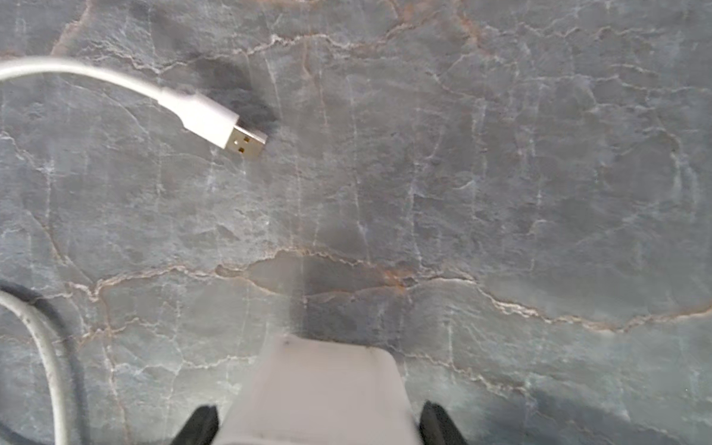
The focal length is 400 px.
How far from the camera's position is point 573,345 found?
0.151 m

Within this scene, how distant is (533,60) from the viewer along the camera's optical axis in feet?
0.485

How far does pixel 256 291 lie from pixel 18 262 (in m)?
0.106

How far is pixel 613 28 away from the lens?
14.7 centimetres

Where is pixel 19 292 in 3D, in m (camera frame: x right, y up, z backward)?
(-0.145, -0.028, -0.157)

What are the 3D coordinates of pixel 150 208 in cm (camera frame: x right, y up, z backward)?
(-8.4, 0.5, -15.4)

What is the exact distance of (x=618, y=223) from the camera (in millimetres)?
149

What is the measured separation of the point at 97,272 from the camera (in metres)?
0.155

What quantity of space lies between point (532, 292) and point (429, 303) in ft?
0.116

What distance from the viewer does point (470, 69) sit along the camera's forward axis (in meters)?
0.149

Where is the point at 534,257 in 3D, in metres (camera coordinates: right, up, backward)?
(0.062, -0.011, -0.150)

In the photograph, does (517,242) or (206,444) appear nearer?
(206,444)

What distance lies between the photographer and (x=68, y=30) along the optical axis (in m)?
0.152

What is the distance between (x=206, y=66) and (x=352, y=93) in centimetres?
5.9

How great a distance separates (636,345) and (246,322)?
13.8 cm

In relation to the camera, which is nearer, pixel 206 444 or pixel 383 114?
pixel 206 444

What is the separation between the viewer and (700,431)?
0.151 meters

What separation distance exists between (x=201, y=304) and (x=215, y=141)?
61 mm

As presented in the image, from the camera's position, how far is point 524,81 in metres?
0.148

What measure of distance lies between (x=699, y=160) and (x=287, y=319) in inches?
5.92
